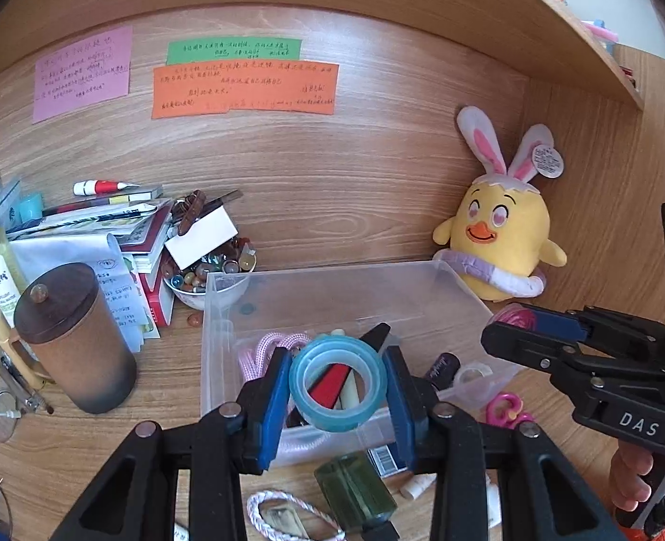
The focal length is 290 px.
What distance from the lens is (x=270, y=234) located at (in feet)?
1.230

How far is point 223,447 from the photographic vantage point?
0.060 metres

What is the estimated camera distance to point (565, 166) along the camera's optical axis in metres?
0.304

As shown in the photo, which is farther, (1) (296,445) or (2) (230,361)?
(2) (230,361)

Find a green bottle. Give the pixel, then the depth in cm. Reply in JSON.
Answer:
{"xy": [355, 495], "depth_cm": 14.6}

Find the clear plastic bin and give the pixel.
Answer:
[462,288]

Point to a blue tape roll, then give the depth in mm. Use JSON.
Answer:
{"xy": [337, 387], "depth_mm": 210}

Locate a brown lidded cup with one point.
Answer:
[76,341]

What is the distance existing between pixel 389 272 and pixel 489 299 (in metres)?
0.171

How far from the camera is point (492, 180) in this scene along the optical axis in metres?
0.342

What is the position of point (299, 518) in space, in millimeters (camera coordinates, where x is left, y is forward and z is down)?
(25, 151, 177)

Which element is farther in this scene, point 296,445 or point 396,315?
point 396,315

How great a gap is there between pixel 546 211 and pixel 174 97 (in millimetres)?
480

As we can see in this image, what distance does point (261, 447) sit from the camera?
0.066 metres

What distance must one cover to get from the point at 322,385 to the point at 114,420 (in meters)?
0.200

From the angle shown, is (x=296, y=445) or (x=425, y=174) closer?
(x=296, y=445)

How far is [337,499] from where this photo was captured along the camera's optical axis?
14.8 cm

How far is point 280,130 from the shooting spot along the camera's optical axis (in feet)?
1.001

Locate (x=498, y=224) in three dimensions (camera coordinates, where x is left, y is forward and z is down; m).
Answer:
(-0.212, 0.325, -0.060)

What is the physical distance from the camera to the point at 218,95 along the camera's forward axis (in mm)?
258

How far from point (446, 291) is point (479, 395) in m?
0.135

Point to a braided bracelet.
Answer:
[291,521]
